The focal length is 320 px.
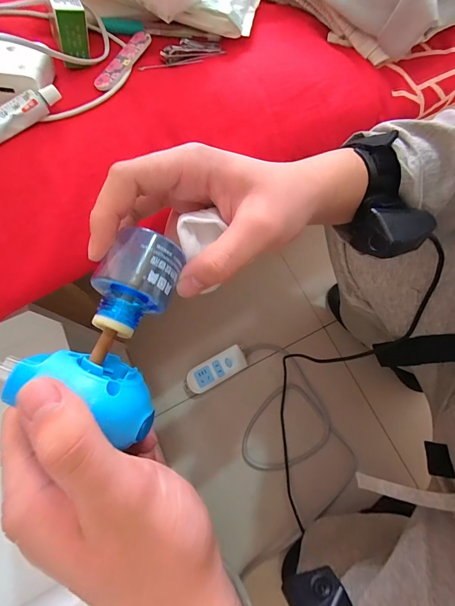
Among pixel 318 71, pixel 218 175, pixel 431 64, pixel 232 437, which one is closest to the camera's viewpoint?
pixel 218 175

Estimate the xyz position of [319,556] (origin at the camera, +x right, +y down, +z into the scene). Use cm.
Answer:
(13.3, 35.4, 53.5)

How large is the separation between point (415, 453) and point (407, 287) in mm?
461

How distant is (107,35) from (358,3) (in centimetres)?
27.9

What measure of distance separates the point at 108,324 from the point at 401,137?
25.5 centimetres

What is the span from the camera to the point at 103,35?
0.295 meters

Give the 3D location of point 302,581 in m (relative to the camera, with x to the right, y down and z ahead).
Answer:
(0.041, 0.147, 0.204)

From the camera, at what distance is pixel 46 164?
25.6cm

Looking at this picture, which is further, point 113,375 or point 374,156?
point 374,156

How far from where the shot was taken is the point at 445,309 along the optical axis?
361mm

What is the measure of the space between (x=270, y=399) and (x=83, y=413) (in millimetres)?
610

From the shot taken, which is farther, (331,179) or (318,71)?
(318,71)

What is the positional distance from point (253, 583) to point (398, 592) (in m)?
0.436

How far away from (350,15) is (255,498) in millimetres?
775

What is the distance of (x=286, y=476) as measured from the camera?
681 mm

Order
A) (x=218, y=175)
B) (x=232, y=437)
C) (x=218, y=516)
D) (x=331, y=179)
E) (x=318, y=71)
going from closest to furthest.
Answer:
(x=218, y=175)
(x=331, y=179)
(x=318, y=71)
(x=218, y=516)
(x=232, y=437)

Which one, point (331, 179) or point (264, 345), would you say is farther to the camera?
point (264, 345)

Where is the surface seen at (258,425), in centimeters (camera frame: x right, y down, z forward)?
(6.5, 23.6, 70.6)

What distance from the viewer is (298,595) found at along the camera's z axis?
0.199m

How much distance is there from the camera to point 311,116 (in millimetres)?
306

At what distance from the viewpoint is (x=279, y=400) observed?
71.9 centimetres

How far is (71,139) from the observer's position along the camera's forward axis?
0.259 metres

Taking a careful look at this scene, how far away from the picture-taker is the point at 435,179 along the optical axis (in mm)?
246
